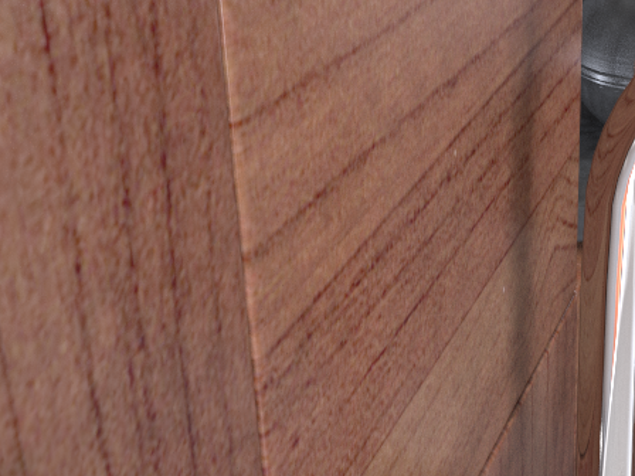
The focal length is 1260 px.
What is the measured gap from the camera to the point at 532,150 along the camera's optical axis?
0.50 metres

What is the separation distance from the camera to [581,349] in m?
0.43

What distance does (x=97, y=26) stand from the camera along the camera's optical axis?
0.69ft

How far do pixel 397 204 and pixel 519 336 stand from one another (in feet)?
0.56

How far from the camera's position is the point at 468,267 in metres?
0.44

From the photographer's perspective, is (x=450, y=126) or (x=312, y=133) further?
(x=450, y=126)

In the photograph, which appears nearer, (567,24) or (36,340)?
(36,340)

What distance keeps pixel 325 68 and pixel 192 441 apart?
0.10 meters

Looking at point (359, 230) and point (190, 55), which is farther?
point (359, 230)

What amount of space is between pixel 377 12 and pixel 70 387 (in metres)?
0.15

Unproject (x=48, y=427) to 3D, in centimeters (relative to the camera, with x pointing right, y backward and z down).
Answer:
(-5, -22, 3)

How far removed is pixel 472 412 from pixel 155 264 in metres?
0.25

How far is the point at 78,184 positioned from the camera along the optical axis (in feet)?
0.70

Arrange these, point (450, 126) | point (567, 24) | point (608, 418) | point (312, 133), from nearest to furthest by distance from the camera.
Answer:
point (312, 133) < point (450, 126) < point (608, 418) < point (567, 24)

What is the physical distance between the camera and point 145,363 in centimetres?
24

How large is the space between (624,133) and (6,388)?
0.24 m

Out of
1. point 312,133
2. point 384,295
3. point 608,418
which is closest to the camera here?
point 312,133

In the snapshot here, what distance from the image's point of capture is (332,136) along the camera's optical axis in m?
0.31

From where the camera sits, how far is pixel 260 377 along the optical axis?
29 centimetres

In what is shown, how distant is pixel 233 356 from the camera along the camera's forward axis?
28 centimetres

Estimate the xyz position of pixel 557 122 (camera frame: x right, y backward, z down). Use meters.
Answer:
(0.10, -0.53, -0.05)

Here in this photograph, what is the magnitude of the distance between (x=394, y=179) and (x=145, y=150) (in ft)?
0.45

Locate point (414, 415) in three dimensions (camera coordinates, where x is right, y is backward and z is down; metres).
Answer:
(0.03, -0.40, 0.06)
